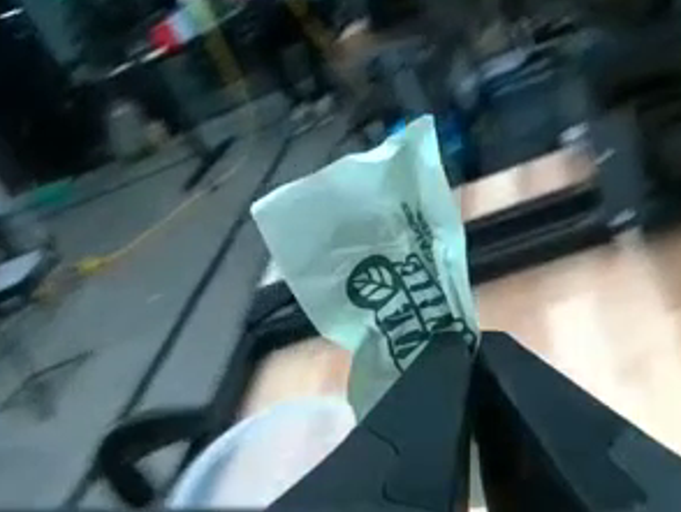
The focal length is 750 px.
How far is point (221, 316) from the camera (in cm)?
281.9
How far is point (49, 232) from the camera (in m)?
4.729
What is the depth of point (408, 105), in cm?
194.8
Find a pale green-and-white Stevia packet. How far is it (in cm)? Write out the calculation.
Position in the image: (362, 225)
Opposite edges: (303, 310), (465, 230)
Apparent span = sqrt((465 - 303)^2 + (310 - 230)^2) = 181 px
True span ≈ 3.0 cm
Distance from the camera = focal length * true span / apparent span = 750 * 3.0 / 181 = 12.4 cm
